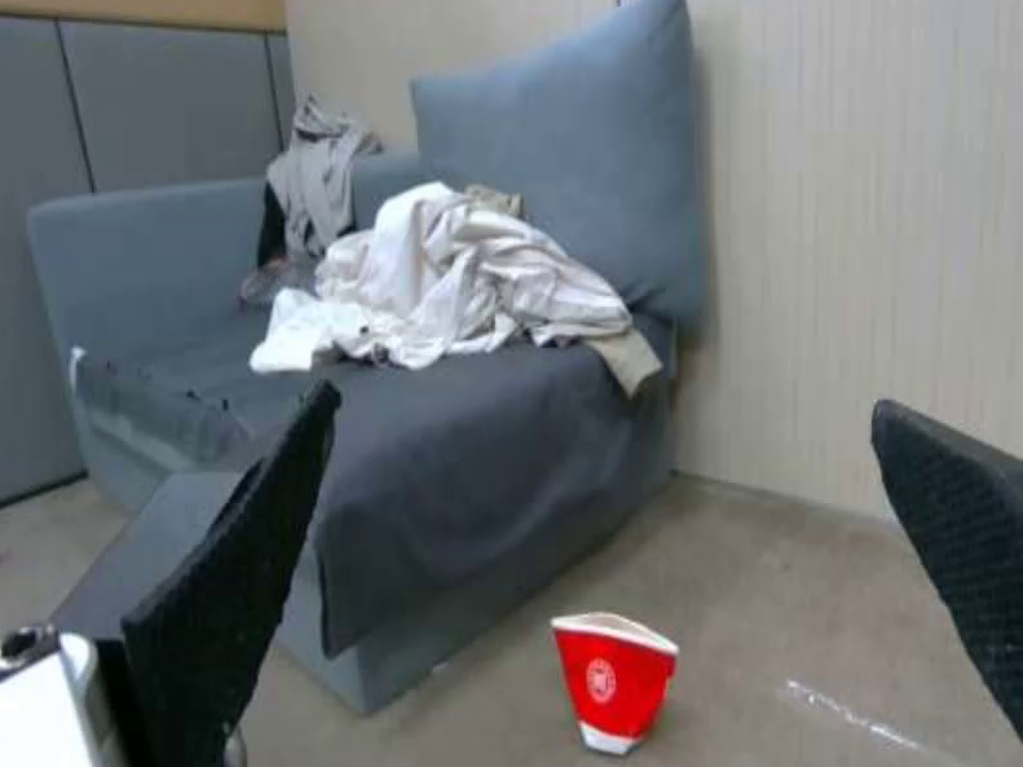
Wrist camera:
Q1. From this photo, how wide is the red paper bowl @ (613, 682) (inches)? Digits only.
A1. 5.2

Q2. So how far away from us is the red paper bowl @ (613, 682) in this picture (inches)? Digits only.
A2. 27.7

